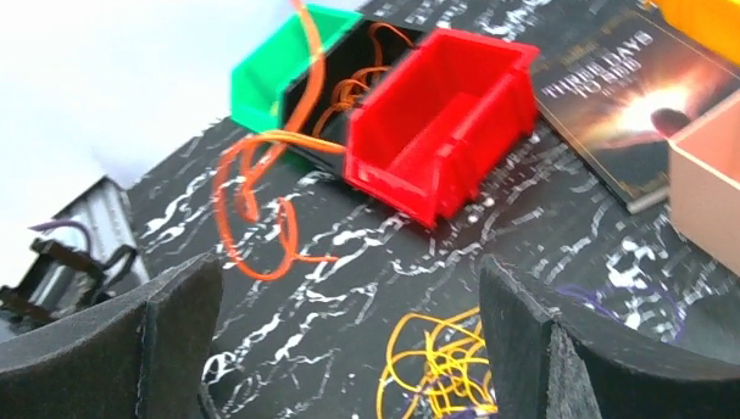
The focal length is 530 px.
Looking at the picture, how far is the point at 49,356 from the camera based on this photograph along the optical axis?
2.96 inches

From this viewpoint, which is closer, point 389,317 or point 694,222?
point 694,222

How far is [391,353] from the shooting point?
0.428 metres

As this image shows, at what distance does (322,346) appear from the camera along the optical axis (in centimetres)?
45.8

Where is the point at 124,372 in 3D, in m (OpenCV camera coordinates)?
(-0.042, 0.028, 0.091)

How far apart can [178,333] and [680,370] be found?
0.095 meters

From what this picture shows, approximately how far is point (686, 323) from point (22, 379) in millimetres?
390

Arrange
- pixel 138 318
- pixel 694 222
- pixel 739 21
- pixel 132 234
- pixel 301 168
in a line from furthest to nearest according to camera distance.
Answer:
pixel 132 234, pixel 301 168, pixel 739 21, pixel 694 222, pixel 138 318

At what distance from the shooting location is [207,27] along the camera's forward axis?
748 mm

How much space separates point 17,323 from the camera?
1.483 feet

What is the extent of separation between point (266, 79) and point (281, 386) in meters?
0.408

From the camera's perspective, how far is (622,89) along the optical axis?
0.486 meters

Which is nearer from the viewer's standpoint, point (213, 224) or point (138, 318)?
point (138, 318)

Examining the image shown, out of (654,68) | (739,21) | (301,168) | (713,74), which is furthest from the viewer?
(301,168)

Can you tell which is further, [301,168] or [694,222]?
[301,168]

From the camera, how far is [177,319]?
115mm

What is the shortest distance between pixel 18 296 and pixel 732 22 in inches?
24.57

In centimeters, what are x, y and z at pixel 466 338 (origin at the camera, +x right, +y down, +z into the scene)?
(7.5, 10.0, 41.1)

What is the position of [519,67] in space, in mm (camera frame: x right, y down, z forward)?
(130, -124, 457)

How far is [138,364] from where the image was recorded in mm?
97

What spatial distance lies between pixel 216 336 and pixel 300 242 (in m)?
0.122

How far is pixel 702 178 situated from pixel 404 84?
284 millimetres

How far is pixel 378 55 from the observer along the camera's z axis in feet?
2.085
